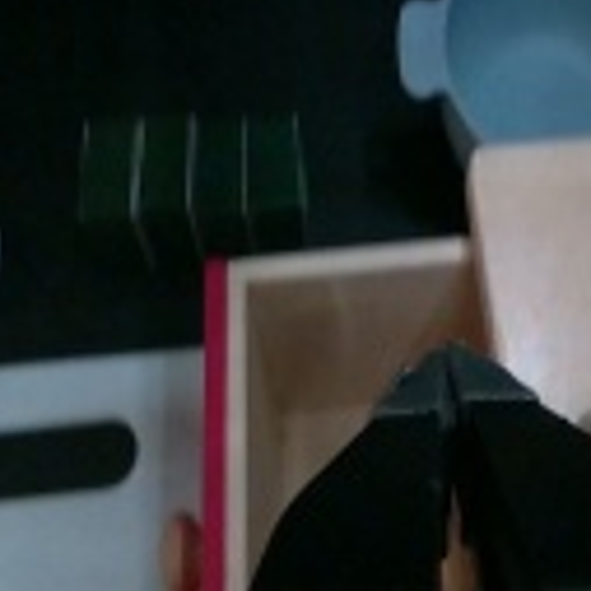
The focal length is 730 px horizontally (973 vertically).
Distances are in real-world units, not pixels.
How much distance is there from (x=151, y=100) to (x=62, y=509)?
0.17m

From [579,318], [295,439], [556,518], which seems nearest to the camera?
[556,518]

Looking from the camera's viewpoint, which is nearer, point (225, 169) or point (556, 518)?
point (556, 518)

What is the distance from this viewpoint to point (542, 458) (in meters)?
0.09

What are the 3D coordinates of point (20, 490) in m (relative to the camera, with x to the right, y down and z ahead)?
(-0.115, 0.062, 0.329)

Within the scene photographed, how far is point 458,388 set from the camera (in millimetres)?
119

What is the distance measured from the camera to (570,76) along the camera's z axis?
38.0 cm

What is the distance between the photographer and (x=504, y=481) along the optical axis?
0.09 meters

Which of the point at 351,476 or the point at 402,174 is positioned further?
the point at 402,174

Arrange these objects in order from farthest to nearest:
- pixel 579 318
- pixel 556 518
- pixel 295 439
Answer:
pixel 295 439, pixel 579 318, pixel 556 518

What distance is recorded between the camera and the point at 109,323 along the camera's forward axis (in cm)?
35.6

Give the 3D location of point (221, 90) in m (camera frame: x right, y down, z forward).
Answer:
(-0.039, -0.083, 0.402)

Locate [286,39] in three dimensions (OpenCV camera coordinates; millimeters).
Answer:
(-4, -107, 414)

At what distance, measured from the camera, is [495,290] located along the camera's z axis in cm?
21.7

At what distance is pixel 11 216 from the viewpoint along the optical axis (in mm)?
381

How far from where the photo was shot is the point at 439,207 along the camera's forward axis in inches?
14.43

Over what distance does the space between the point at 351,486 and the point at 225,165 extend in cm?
25.8

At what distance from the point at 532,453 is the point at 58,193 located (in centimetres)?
33.2

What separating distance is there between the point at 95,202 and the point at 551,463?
0.28 meters

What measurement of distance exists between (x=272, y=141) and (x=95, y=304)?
4.02 inches

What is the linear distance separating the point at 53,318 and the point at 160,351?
2.07 inches

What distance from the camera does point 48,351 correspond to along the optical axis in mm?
353

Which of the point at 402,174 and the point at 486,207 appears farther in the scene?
the point at 402,174
